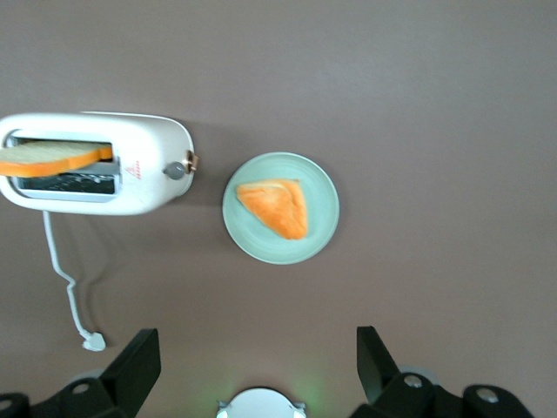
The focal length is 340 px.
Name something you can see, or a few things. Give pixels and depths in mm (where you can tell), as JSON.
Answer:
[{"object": "cream-white toaster", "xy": [97, 166], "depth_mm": 432}, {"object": "green plate", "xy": [251, 239], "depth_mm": 608}, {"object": "white cord", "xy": [57, 267]}]

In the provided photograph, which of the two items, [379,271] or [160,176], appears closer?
[160,176]

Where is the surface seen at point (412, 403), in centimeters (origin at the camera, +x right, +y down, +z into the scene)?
(3.3, 5.0, 8.5)

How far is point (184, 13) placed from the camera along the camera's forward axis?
52.7 cm

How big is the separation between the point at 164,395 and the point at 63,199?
0.496 metres

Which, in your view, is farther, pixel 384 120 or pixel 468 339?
pixel 468 339

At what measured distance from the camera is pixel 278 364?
690 mm

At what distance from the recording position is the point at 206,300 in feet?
2.147

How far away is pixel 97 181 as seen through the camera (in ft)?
1.467

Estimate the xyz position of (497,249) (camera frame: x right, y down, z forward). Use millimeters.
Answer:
(401, 74, 620)

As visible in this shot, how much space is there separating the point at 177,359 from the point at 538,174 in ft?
2.526

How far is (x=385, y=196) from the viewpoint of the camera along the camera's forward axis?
597 millimetres

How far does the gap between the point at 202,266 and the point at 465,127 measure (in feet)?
1.737

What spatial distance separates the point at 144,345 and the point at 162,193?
35.1 centimetres

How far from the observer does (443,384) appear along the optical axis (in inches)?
27.47

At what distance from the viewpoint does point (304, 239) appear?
606 millimetres

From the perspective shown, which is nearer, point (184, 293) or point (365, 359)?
point (365, 359)

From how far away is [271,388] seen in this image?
27.81 inches
